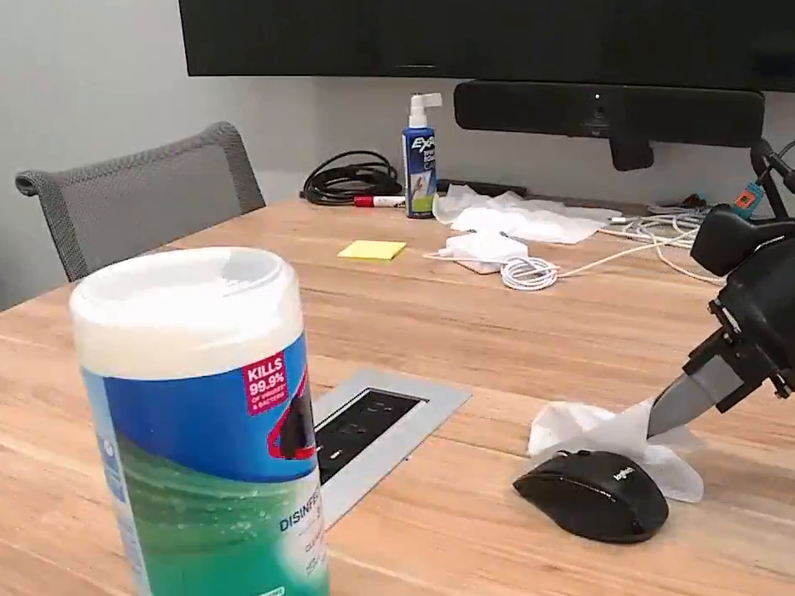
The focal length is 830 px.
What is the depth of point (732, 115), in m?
1.101
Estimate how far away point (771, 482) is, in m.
0.599
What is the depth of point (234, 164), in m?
1.429
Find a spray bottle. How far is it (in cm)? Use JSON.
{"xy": [420, 186], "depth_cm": 130.1}
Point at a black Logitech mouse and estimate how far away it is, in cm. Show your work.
Location: (603, 497)
Opposite edges: (550, 457), (650, 536)
Span in pixels = sqrt((650 - 550)^2 + (536 - 457)^2) = 127 px
Real span ≈ 8.2 cm
Distance from the camera = focal length * real span / span in pixels = 830 * 8.2 / 127 = 53.6 cm
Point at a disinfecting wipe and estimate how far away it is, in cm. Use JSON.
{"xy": [194, 332], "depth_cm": 34.6}
